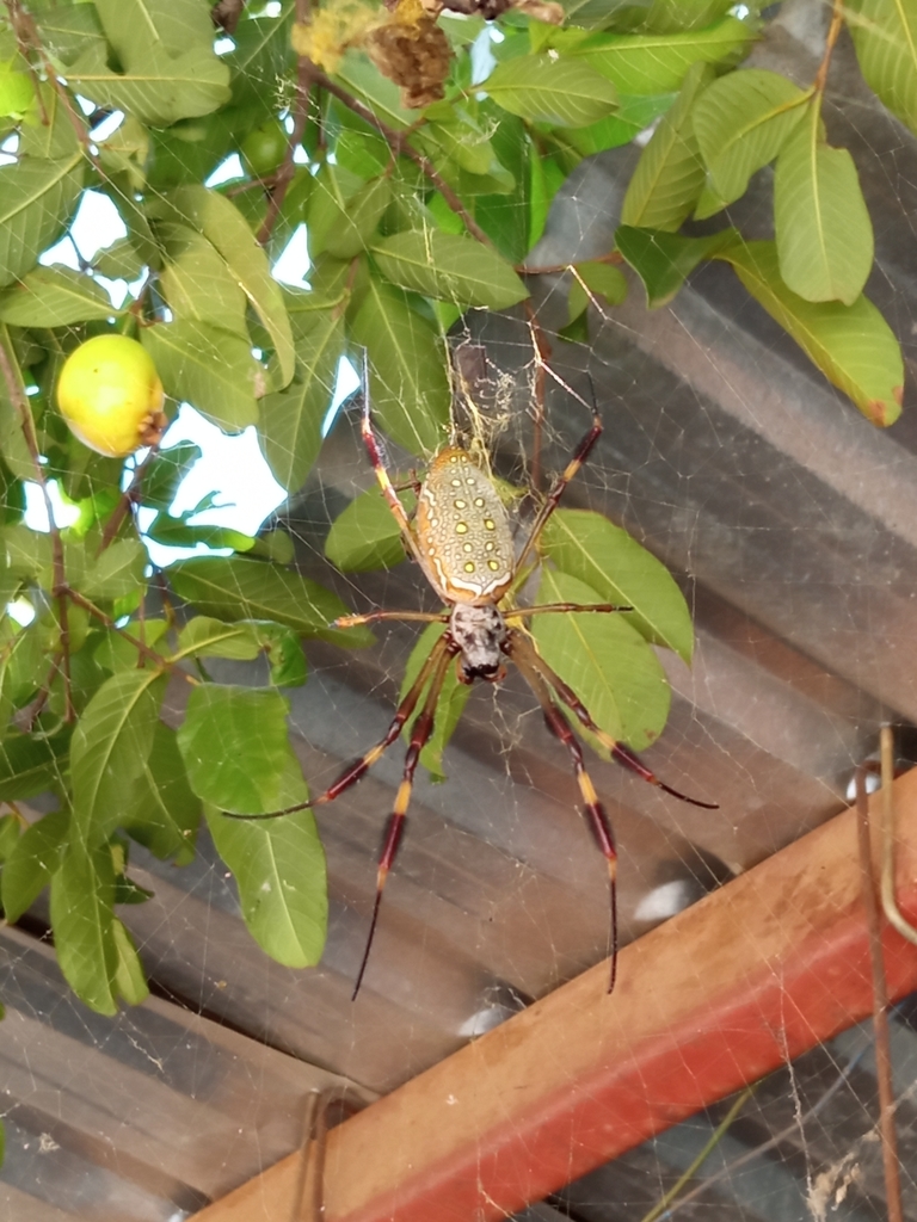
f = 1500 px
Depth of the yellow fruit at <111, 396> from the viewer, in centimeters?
47.8
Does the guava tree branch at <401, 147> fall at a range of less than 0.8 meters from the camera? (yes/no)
Yes
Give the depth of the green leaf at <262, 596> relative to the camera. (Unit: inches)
23.4
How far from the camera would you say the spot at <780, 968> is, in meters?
0.643
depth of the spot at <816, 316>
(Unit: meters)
0.531
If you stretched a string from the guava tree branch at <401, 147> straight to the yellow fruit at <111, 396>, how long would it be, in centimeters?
14.7
